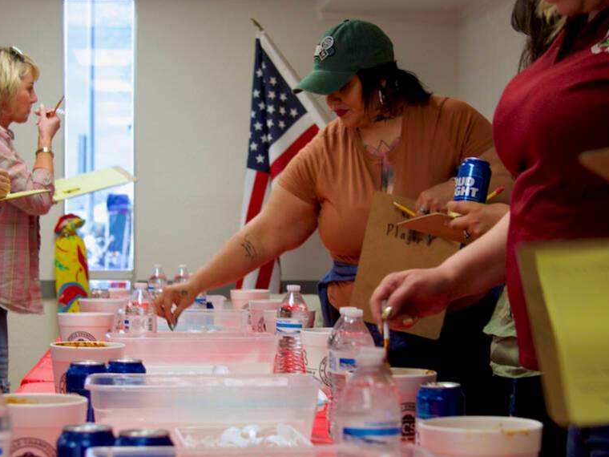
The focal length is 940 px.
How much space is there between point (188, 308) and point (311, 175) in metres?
0.80

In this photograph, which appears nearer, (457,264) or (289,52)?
(457,264)

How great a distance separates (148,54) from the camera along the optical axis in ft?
18.9

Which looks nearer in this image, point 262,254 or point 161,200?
point 262,254

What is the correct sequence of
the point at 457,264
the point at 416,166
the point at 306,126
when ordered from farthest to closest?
1. the point at 306,126
2. the point at 416,166
3. the point at 457,264

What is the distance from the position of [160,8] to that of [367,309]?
3.92 metres

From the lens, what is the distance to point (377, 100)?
2.62 metres

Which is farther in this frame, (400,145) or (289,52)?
(289,52)

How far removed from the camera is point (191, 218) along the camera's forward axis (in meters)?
5.76

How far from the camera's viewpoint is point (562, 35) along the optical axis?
4.43 ft

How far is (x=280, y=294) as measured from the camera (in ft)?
18.4

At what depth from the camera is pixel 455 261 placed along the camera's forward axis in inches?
63.0

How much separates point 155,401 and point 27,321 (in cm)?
451

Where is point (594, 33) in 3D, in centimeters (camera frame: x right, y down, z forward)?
(39, -26, 128)

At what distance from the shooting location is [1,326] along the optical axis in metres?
3.27

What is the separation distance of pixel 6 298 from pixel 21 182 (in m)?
0.41

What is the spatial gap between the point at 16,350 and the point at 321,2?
280 cm

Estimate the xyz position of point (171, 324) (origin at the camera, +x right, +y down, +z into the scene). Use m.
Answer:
(-0.35, 0.26, 2.49)

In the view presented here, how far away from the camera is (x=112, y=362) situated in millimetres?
1514

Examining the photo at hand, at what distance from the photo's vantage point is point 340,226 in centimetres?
263

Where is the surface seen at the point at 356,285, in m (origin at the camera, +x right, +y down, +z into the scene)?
(0.12, 0.14, 2.26)

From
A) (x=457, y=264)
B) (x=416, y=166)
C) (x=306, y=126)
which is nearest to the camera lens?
(x=457, y=264)

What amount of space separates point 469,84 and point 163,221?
2061 mm
